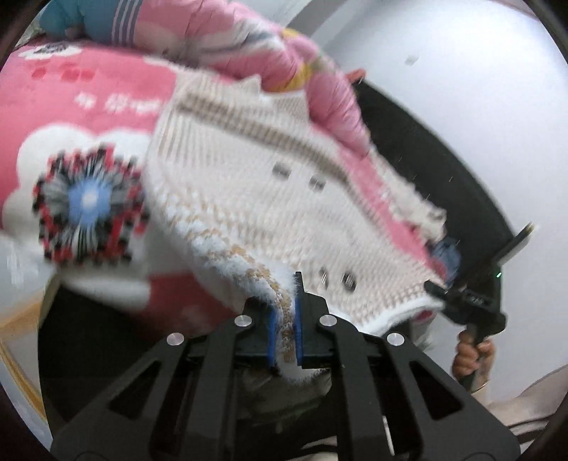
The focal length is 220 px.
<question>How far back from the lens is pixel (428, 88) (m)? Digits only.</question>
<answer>1.017</answer>
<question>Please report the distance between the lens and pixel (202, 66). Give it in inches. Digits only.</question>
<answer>21.1</answer>
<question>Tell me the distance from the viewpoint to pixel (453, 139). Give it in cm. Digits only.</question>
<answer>86.9</answer>
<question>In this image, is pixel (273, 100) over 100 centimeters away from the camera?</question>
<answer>no</answer>
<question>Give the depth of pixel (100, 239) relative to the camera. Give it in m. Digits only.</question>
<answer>0.135</answer>
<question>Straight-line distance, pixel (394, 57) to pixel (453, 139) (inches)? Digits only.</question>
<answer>41.8</answer>
